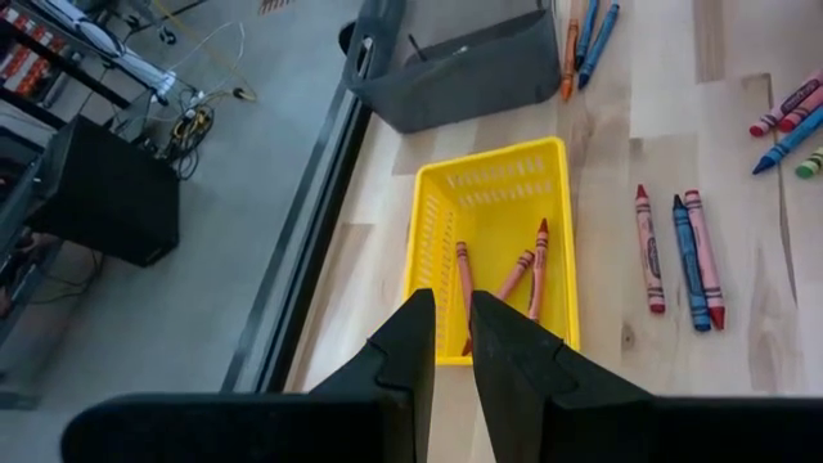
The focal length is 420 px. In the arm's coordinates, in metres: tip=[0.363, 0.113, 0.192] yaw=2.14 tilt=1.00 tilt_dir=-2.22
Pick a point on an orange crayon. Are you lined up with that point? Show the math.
Orange crayon: at (542, 246)
Where the gripper would land, going straight down: (583, 415)
Gap right in the picture: about -0.003 m
Gap up in the picture: about 0.115 m
Picture right, in the arm's axes = (cos(yaw), sin(yaw)) = (cos(2.14), sin(2.14)) = (-0.539, 0.842)
Picture up, in the arm's axes = (-sin(yaw), cos(yaw)) = (-0.842, -0.539)
Move = gap right * picture right + gap up * picture up = -0.003 * (-0.539, 0.842) + 0.115 * (-0.842, -0.539) = (-0.095, -0.065) m
New position = tip + move = (0.363, 0.113) + (-0.095, -0.065) = (0.268, 0.048) m
Distance to move = sqrt((-0.095)^2 + (-0.065)^2) = 0.115 m
Lined up (within 0.02 m)? 0.115 >= 0.02, so no
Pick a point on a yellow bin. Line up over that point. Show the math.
Yellow bin: at (486, 194)
Where the gripper would land, going straight down: (583, 415)
Gap right in the picture: about -0.036 m
Gap up in the picture: about 0.166 m
Picture right, in the arm's axes = (cos(yaw), sin(yaw)) = (cos(2.14), sin(2.14)) = (-0.539, 0.842)
Picture up, in the arm's axes = (-sin(yaw), cos(yaw)) = (-0.842, -0.539)
Move = gap right * picture right + gap up * picture up = -0.036 * (-0.539, 0.842) + 0.166 * (-0.842, -0.539) = (-0.120, -0.120) m
New position = tip + move = (0.363, 0.113) + (-0.120, -0.120) = (0.243, -0.007) m
Distance to move = sqrt((-0.120)^2 + (-0.120)^2) = 0.170 m
Already lined up (within 0.02 m)? 0.170 >= 0.02, so no
